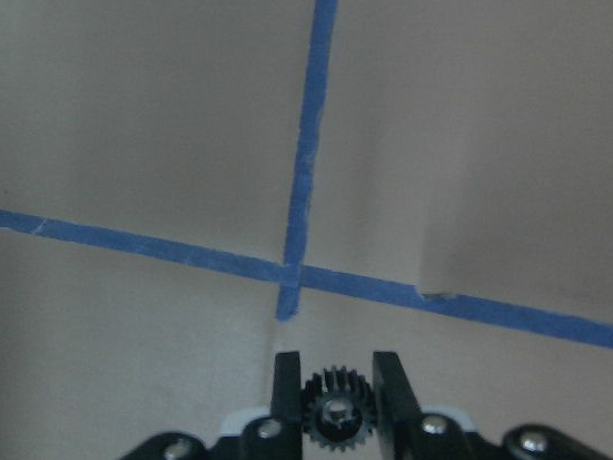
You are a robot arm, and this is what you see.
<question>I'd like the distance from the camera to the small dark toothed bearing gear seen at 338,403. Report lengths in centimetres.</question>
<answer>Approx. 14.9 cm</answer>
